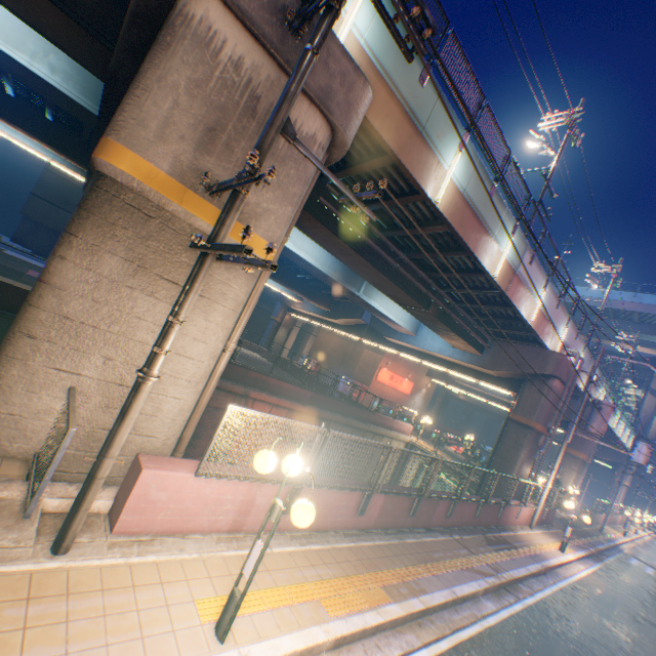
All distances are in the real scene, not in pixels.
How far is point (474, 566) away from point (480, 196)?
11711mm

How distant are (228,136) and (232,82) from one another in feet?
2.80

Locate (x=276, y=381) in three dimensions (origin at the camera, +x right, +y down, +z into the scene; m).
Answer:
(-2.93, 3.05, 18.58)

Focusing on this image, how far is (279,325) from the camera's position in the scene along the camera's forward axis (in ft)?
141

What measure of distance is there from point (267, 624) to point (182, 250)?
18.8 ft

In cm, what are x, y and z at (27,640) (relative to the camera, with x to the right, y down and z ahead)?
(-280, 290, 305)

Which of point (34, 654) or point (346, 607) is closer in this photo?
point (34, 654)

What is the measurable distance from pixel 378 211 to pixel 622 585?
19725 mm

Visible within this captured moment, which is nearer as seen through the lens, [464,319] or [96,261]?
[96,261]

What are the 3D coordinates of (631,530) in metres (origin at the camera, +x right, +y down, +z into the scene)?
(35.53, 23.67, 38.34)

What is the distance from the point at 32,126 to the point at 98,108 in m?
11.5

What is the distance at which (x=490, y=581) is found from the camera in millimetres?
8594

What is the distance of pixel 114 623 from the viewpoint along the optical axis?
352cm

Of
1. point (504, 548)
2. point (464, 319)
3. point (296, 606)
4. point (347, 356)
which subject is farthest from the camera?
point (347, 356)

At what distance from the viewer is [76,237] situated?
485 cm

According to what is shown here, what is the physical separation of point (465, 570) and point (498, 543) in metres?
4.43

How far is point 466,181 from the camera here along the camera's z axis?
36.5ft

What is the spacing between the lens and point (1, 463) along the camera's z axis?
186 inches

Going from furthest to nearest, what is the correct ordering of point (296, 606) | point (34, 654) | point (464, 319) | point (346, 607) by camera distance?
1. point (464, 319)
2. point (346, 607)
3. point (296, 606)
4. point (34, 654)

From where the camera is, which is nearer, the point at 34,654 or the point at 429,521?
the point at 34,654

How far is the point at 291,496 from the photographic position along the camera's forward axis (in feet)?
20.8

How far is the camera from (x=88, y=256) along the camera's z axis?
495 centimetres

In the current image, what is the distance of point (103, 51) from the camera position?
7.82m
